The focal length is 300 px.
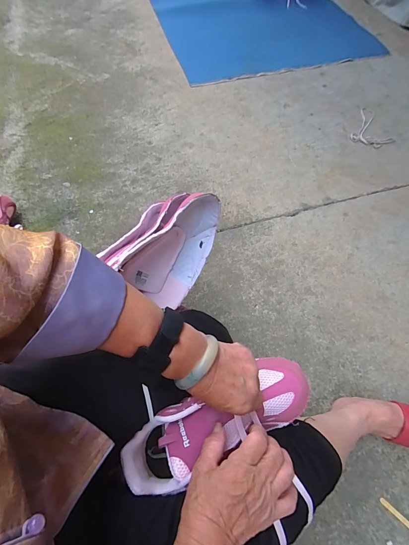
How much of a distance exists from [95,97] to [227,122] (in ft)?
1.948

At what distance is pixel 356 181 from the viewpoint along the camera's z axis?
3.481 ft

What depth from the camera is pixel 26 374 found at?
0.335m

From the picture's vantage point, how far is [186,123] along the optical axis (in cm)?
119.7

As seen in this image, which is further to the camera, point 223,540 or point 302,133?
point 302,133

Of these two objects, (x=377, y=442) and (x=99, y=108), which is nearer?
(x=377, y=442)

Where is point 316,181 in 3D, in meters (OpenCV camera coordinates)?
(0.401, -0.325, 1.051)

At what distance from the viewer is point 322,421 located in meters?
0.544

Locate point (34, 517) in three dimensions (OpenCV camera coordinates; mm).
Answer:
(-110, 158, 190)

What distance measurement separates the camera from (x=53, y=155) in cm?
110.0

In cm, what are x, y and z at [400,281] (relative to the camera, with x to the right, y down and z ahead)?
(58.2, 2.6, 87.4)

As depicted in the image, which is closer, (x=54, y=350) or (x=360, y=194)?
(x=54, y=350)

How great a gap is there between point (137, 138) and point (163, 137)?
4.03 inches

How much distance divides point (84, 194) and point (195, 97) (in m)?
0.675

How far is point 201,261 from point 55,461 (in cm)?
34.0

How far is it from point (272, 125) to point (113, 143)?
2.099 ft

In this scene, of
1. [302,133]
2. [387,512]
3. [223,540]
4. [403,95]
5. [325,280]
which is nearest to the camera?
[223,540]

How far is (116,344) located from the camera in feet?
0.933

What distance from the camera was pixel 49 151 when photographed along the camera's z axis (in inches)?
43.95

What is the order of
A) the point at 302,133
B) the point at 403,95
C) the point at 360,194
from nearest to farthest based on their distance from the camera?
the point at 360,194 < the point at 302,133 < the point at 403,95

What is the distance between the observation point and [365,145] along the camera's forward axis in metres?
1.163

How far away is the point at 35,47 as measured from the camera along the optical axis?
4.747 feet

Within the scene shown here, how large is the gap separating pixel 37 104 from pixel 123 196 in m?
0.666
